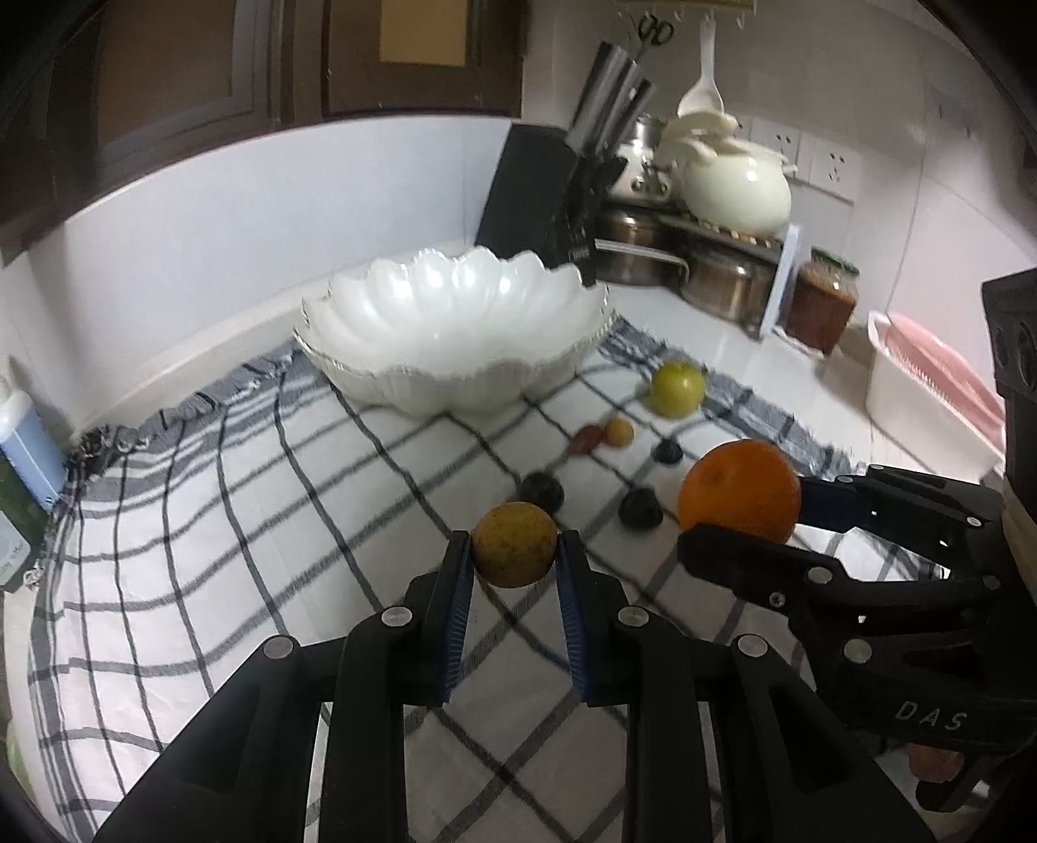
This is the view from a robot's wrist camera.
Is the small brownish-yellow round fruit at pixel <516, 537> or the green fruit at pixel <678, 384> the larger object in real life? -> green fruit
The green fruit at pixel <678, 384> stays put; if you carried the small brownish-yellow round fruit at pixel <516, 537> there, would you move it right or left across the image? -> right
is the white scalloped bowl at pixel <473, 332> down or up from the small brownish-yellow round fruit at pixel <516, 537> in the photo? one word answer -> up
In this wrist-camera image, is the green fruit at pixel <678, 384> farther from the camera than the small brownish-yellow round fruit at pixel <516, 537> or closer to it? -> farther
